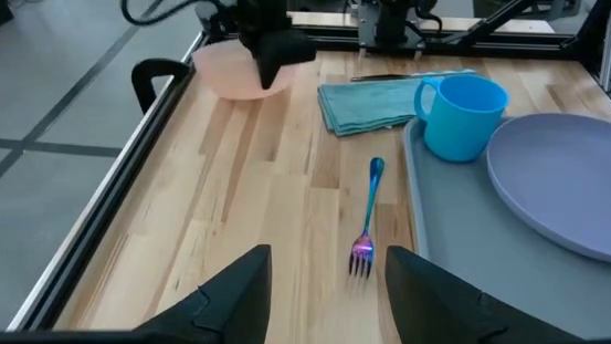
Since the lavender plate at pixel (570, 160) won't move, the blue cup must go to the right in the image to meet it.
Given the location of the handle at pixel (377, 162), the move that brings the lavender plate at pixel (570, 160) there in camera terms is 0.27m to the left, 0.00m down and 0.00m forward.
